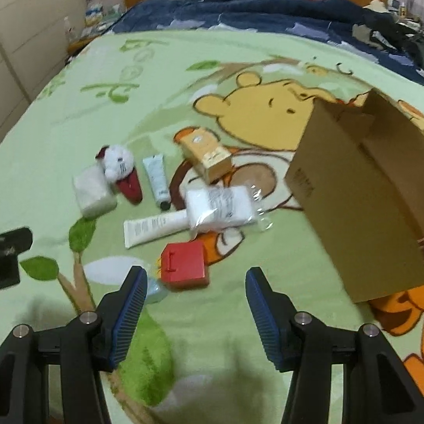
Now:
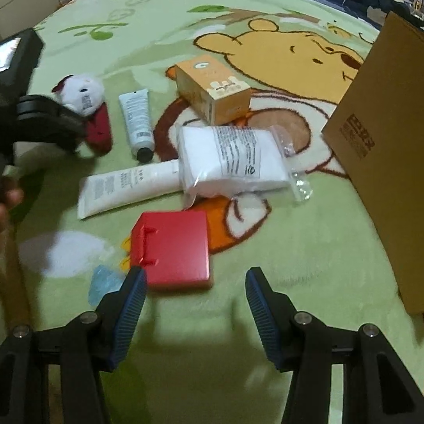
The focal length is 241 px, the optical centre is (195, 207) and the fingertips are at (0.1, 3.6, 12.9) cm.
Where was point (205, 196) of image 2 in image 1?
[203, 232]
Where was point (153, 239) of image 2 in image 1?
[174, 258]
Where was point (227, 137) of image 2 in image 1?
[215, 195]
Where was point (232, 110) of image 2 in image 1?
[220, 171]
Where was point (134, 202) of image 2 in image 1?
[161, 236]
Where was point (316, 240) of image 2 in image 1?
[274, 254]
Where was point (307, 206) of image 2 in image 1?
[269, 233]
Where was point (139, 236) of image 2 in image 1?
[166, 257]
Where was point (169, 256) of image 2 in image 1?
[183, 267]
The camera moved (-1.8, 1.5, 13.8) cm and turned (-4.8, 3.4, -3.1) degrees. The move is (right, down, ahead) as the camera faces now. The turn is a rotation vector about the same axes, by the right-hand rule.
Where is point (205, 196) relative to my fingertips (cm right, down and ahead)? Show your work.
Same point in image 1: (203, 232)
Lens distortion: small
Without the rotation = (203, 232) rotated by (4.8, -3.4, 3.1) degrees = (188, 212)
Parallax in x = 188 - 205 = -17 px
Pixels from centre = 188 - 195 = -7 px
Depth = (focal length · move right - pixels from centre · move ahead) / parallax = (241 · (-1.8) - (-7) · 13.8) / (-17) = (-433.8 - (-96.6)) / (-17) = -337.2 / (-17) = 19.8 cm
Right of the camera = (x - centre x) · depth / focal length = (205 - 195) · 19.8 / 241 = 0.8 cm
Down from the camera = (y - centre y) · depth / focal length = (196 - 207) · 19.8 / 241 = -0.9 cm
From the fingertips = (right, down, depth) - fingertips = (0.8, -0.9, 19.8) - (0.1, 3.6, 12.9) = (0.7, -4.5, 6.9) cm
Would the fingertips close on that exact spot? no
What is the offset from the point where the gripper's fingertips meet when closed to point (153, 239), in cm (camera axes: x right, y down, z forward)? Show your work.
Same point in image 1: (174, 258)
Lens distortion: small
Without the rotation = (174, 258) rotated by (4.8, -3.4, 3.1) degrees = (158, 236)
Parallax in x = 158 - 153 = 5 px, too small to triangulate
Estimated depth ≈ 15.8 cm
Right of the camera = (x - centre x) · depth / focal length = (153 - 195) · 15.8 / 241 = -2.8 cm
Down from the camera = (y - centre y) · depth / focal length = (239 - 207) · 15.8 / 241 = 2.1 cm
From the fingertips = (right, down, depth) - fingertips = (-2.8, 2.1, 15.8) - (0.1, 3.6, 12.9) = (-2.9, -1.5, 2.9) cm
Would the fingertips close on that exact spot? no
